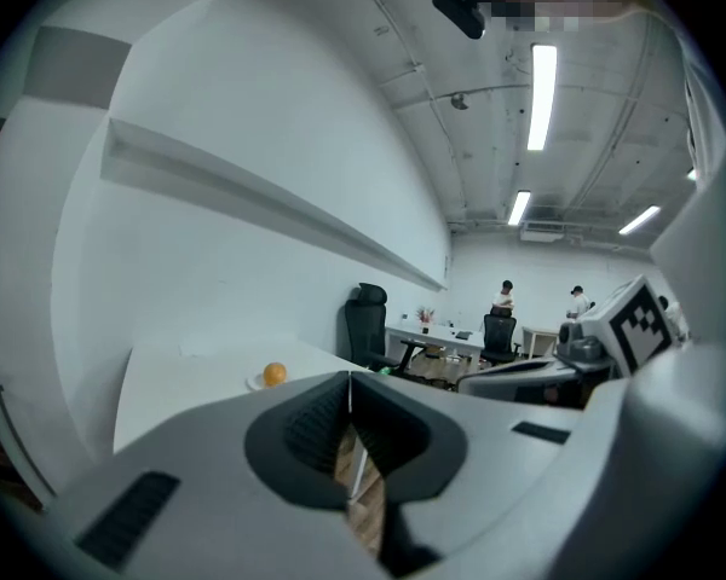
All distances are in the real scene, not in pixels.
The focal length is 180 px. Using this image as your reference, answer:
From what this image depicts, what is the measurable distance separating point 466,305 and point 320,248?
4.73 m

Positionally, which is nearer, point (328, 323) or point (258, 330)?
point (258, 330)

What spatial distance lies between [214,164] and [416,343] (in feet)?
5.59

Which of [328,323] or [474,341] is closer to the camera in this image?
[328,323]

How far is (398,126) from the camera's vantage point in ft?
5.56

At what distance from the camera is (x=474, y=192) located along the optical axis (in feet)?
10.47

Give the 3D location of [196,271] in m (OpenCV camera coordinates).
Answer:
(-0.667, -0.070, 0.570)

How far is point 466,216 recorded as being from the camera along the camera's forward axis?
13.052 feet

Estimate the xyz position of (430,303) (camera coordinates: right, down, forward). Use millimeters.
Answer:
(1390, 293, 3674)

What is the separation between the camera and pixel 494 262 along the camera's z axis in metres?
4.36

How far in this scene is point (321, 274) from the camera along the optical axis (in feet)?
3.82

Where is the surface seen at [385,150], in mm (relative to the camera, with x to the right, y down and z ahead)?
(222, -1302, 1439)

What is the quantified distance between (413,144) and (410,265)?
1.76 m

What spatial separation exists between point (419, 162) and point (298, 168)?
236.1 centimetres

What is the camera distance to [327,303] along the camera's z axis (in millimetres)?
1232

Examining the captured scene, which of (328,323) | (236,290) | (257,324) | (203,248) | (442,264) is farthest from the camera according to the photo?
(442,264)

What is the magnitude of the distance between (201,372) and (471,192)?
4.55 meters

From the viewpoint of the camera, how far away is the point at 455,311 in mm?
4767

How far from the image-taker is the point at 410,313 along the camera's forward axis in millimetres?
2684

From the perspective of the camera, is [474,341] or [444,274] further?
[444,274]

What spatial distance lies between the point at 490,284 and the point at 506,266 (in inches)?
25.99

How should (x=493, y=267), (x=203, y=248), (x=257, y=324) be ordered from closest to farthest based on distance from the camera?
(x=203, y=248) < (x=257, y=324) < (x=493, y=267)

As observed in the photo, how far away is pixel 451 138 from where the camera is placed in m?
2.03
